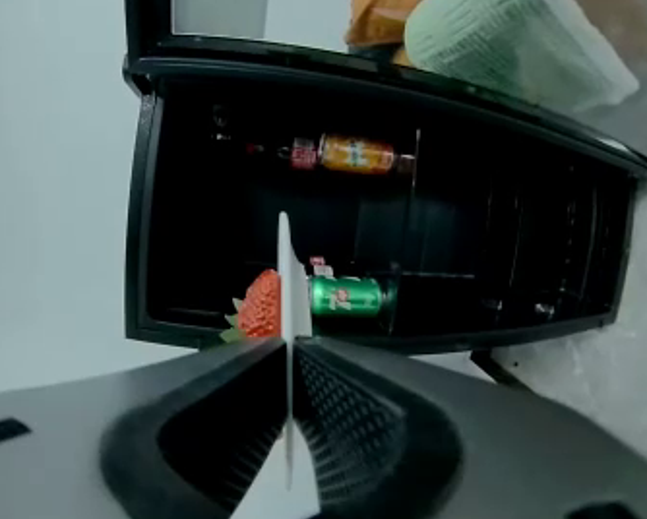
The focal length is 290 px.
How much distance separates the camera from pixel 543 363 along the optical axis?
2.617ft

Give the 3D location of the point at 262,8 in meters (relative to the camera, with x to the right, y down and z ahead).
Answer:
(-0.061, -0.265, 0.235)

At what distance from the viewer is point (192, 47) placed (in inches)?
9.39

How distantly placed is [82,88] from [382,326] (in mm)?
1028

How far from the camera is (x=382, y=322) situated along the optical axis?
17.84 inches

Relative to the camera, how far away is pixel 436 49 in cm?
47.3

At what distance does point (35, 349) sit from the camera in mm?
695

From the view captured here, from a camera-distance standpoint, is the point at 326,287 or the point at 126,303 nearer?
the point at 126,303

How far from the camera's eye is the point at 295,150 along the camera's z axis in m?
0.456

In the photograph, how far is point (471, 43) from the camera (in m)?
0.406

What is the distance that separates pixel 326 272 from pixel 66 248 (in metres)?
0.795

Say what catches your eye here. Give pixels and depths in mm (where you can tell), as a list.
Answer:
- strawberry [258, 305]: 159 mm
- plate [289, 349]

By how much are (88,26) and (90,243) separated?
0.715 metres

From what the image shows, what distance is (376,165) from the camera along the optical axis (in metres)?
0.434

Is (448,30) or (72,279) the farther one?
(72,279)

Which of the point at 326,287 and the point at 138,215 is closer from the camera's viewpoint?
the point at 138,215

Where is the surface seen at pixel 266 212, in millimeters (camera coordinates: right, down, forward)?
(-121, -99, 602)

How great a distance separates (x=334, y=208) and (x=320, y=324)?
0.933 feet
